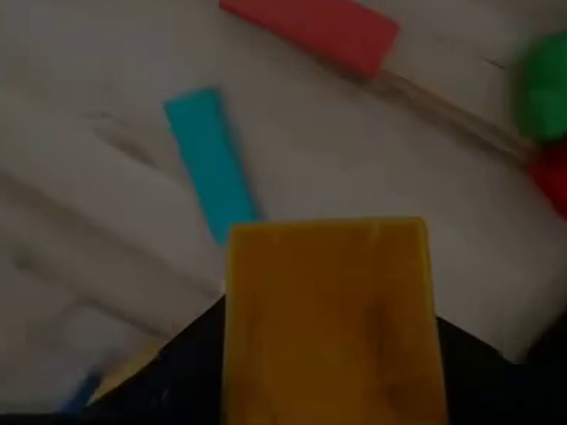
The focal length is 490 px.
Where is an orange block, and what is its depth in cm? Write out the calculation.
Location: (333, 373)
Edge pixels: (225, 331), (435, 324)
Size in pixels = sqrt((435 - 225)^2 + (331 - 324)^2) = 210 px
Actual size ≈ 3.1 cm
Depth = focal length * actual size / size in pixels = 490 * 3.1 / 210 = 7.2 cm
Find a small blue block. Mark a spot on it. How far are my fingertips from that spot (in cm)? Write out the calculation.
Where the fingertips would meet: at (317, 312), depth ≈ 10.9 cm
Small blue block: at (196, 110), depth ≈ 22.4 cm
Forward = object depth - fingertip depth = 22.4 - 10.9 = 11.5 cm
Right of the fingertips ≈ -4.5 cm
Down from the fingertips ≈ -7.4 cm
Straight-line distance = sqrt(forward^2 + right^2 + down^2) = sqrt(11.5^2 + (-4.5)^2 + (-7.4)^2) = 14.4 cm
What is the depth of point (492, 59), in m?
0.22
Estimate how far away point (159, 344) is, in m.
0.28
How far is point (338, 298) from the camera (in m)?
0.07
